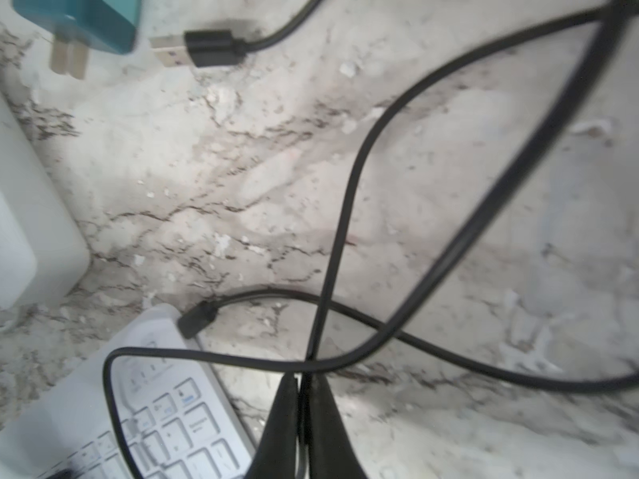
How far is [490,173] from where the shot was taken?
0.093m

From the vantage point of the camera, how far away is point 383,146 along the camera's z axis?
0.325ft

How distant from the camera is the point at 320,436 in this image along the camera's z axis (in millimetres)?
69

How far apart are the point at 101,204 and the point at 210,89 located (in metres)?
0.082

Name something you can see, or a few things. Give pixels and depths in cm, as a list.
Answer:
- USB-A plug (196, 48): 9.4 cm
- teal charger (88, 20): 9.8 cm
- small plug (196, 317): 11.6 cm

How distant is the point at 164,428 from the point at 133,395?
0.022 meters

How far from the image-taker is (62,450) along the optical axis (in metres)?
0.147

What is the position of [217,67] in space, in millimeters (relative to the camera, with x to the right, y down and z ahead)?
(-43, -68, 110)

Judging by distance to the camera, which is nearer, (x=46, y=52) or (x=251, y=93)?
(x=251, y=93)

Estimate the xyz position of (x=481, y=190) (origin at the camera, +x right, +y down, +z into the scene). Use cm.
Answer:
(5.3, -1.5, 9.4)

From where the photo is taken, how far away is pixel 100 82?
0.405ft

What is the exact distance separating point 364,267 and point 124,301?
0.124m

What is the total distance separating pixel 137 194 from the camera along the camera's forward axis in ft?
0.408

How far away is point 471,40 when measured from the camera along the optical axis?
9.1 centimetres

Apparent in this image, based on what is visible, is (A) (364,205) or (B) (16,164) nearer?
(A) (364,205)

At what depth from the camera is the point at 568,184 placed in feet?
0.293

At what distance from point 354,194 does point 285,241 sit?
0.033 meters
